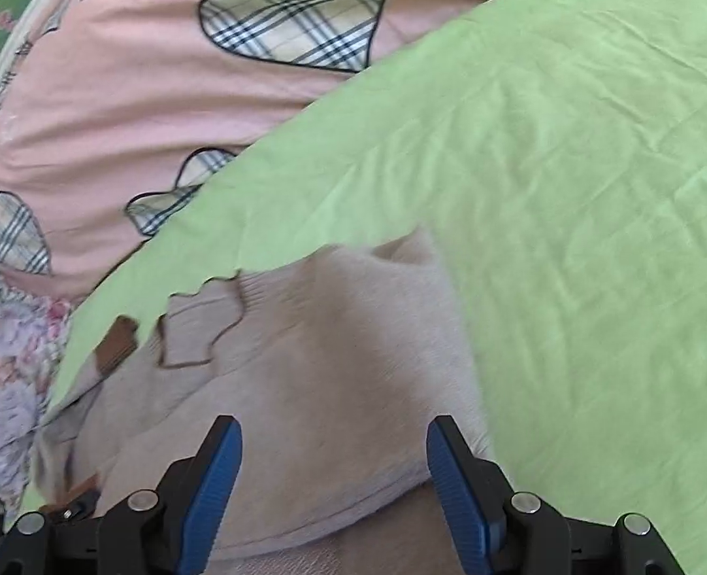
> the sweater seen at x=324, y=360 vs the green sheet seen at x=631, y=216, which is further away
The sweater
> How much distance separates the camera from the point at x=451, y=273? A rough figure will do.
24 cm
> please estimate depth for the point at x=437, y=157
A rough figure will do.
30 cm
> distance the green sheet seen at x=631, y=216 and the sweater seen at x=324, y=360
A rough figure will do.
19 cm
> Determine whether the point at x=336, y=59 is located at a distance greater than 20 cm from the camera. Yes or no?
Yes
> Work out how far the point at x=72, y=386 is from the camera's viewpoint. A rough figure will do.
41 cm
